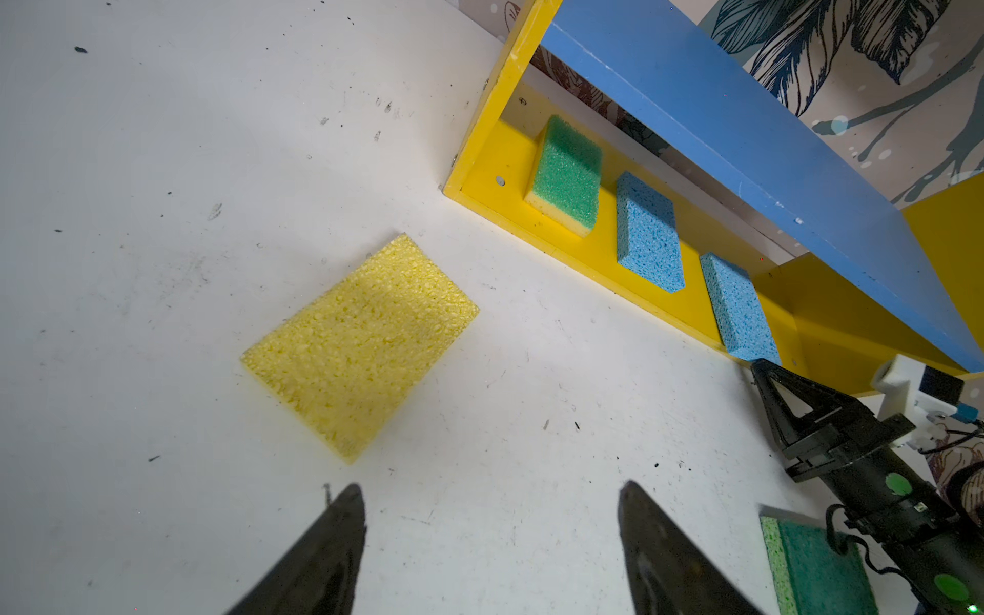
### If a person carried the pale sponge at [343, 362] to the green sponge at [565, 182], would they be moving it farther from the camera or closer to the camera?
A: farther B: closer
A: farther

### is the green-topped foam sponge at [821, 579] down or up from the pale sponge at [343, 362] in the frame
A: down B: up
A: down

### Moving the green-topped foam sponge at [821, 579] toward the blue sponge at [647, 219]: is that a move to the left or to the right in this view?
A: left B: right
A: left

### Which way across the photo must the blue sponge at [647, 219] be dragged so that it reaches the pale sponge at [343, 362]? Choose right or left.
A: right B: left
B: left

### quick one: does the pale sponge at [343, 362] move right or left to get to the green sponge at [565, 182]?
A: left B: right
B: right

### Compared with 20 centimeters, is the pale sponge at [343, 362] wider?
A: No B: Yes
A: No

